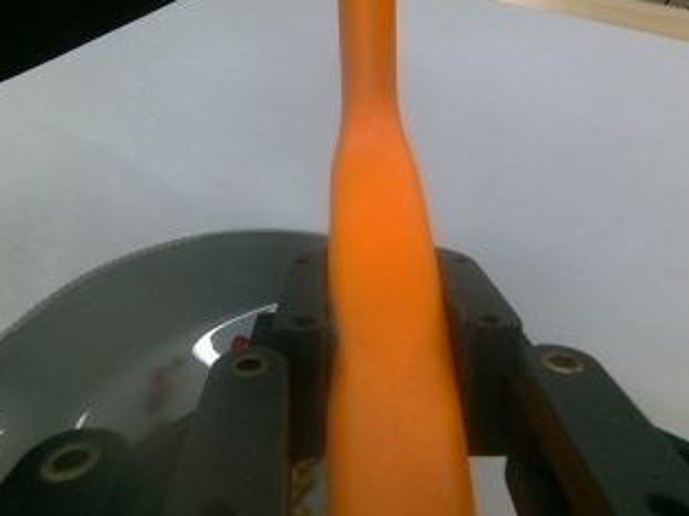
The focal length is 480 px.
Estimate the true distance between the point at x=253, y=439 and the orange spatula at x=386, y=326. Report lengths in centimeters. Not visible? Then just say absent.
Approximately 3.6 centimeters
